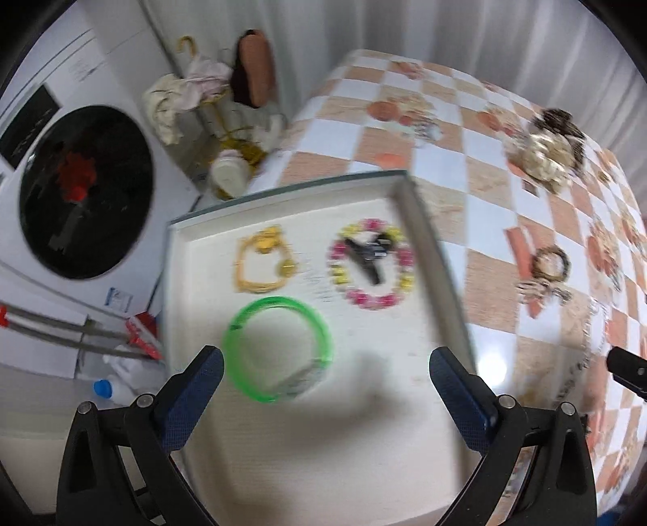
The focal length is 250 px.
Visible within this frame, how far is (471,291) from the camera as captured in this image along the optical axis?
0.187 m

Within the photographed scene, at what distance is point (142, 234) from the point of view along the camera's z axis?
0.675 metres

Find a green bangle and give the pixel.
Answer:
(279, 347)

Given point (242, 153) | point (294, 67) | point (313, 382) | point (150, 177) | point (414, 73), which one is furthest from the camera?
point (242, 153)

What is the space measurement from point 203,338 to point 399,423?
0.166 m

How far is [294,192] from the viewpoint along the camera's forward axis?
0.192 metres

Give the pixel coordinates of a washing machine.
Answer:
(81,189)

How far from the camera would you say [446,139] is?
251 mm

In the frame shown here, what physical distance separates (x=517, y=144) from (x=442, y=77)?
20.3 centimetres

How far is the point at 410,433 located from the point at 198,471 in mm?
174

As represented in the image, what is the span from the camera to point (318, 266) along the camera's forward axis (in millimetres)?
196

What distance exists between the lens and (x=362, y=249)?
18.5 centimetres

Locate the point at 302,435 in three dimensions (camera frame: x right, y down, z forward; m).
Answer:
(-0.017, 0.115, 0.154)

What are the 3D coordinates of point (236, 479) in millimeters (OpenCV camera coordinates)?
(-72, 163, 142)

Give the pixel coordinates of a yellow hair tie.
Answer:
(263, 263)

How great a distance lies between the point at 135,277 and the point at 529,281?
100.2 cm

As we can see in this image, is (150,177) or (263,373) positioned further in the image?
(150,177)

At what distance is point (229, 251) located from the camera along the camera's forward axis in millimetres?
207

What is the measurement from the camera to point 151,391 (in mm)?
617

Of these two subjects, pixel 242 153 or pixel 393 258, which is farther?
pixel 242 153

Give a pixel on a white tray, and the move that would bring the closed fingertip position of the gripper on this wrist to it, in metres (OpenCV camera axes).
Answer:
[428,259], offset (0.077, -0.048, 0.046)
